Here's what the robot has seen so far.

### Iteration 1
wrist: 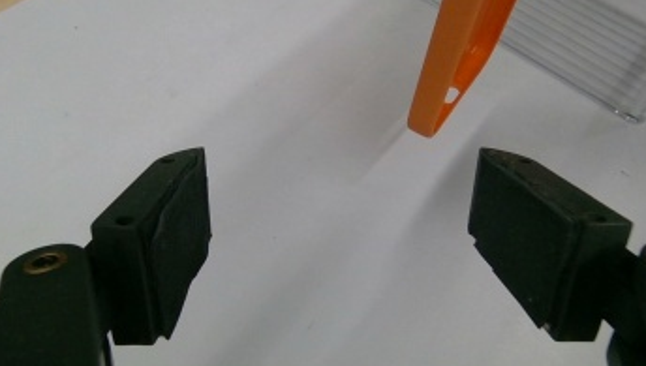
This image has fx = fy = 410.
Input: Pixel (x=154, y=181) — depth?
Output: roughly 8.6 centimeters
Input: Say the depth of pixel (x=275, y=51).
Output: roughly 27.3 centimeters
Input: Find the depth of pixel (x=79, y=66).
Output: roughly 25.9 centimeters
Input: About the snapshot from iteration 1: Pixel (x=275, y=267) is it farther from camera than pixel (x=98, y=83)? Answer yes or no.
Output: no

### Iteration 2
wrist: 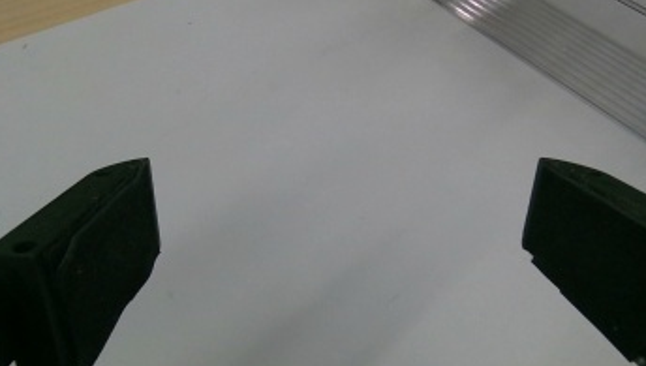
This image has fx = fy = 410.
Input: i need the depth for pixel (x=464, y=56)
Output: roughly 32.7 centimeters
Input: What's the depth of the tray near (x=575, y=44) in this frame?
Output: roughly 35.0 centimeters
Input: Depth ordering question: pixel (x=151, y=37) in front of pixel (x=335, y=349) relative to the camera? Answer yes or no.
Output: no
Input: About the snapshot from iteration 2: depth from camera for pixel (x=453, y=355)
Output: roughly 20.0 centimeters
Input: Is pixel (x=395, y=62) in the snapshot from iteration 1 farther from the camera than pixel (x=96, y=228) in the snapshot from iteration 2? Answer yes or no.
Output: yes
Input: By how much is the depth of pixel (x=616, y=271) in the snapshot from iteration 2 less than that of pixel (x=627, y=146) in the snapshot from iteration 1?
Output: 18.1 centimeters
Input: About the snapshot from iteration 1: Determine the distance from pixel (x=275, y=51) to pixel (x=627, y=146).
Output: roughly 23.1 centimeters
